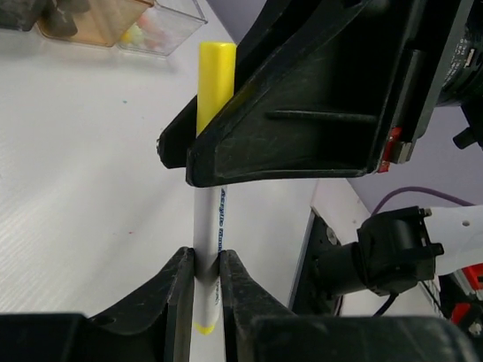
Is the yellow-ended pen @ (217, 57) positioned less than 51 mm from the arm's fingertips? no
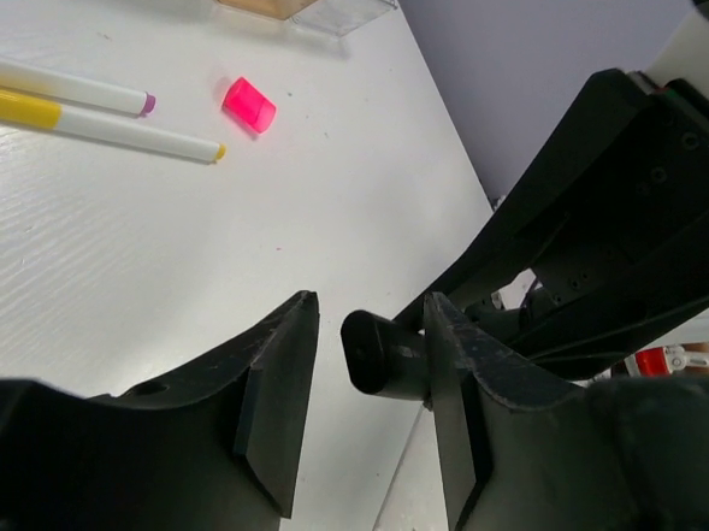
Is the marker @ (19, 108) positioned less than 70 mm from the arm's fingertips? no
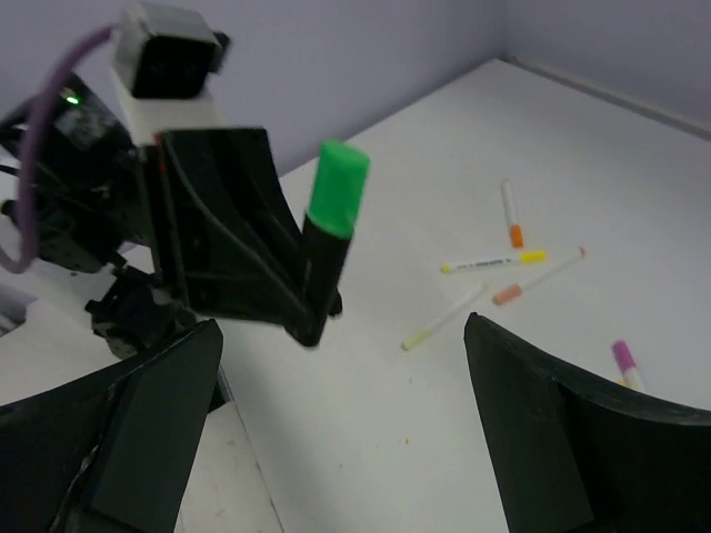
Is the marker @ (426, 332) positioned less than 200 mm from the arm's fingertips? no
